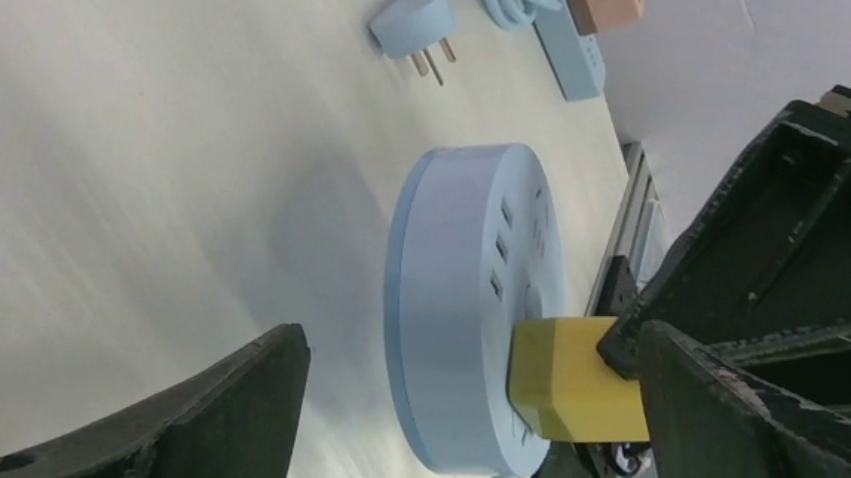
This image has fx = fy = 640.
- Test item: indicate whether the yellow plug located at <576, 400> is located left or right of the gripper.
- Right
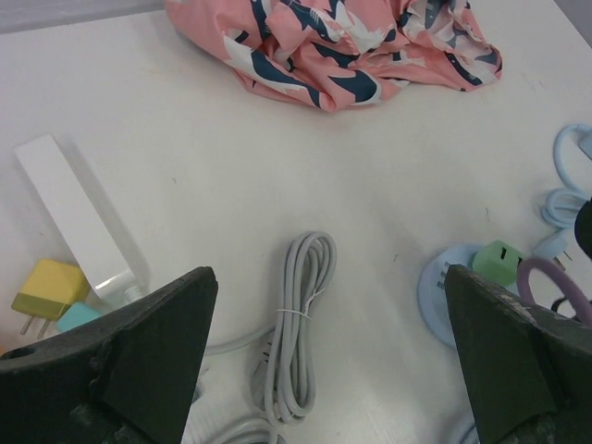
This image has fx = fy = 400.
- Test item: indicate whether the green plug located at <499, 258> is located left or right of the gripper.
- Right
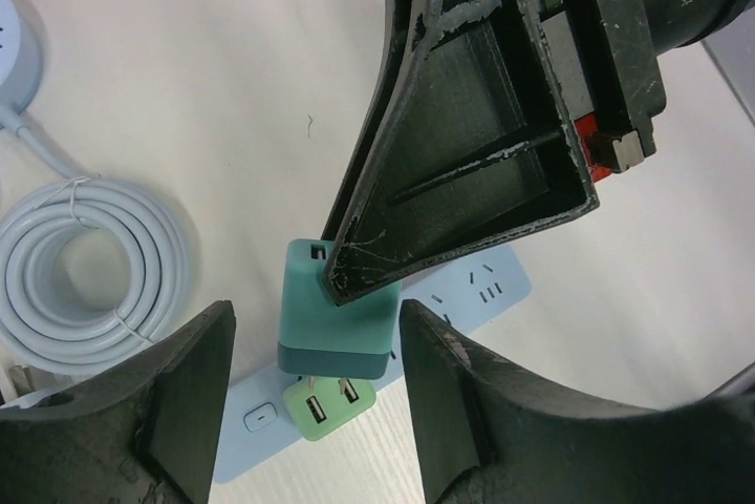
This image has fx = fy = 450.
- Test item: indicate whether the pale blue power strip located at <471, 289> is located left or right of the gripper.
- Right
